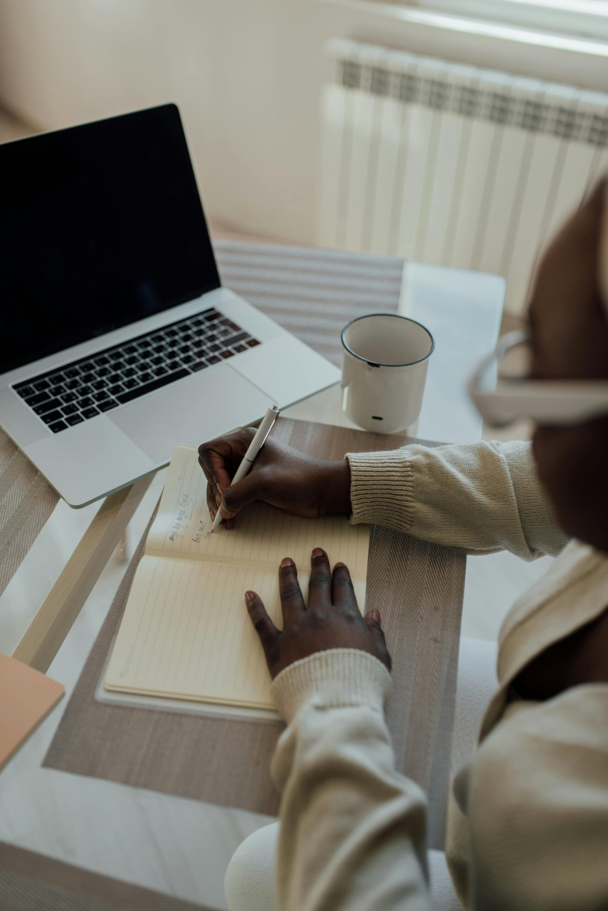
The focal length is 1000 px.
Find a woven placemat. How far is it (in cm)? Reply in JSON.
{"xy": [248, 743], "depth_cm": 74.6}
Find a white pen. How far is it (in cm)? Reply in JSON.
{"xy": [252, 452], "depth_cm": 88.6}
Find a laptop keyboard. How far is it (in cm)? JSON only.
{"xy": [133, 368], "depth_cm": 103.5}
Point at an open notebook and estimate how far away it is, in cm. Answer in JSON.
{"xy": [211, 590], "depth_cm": 83.1}
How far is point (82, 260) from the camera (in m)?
1.02
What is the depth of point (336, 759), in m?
0.70
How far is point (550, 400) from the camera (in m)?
0.60
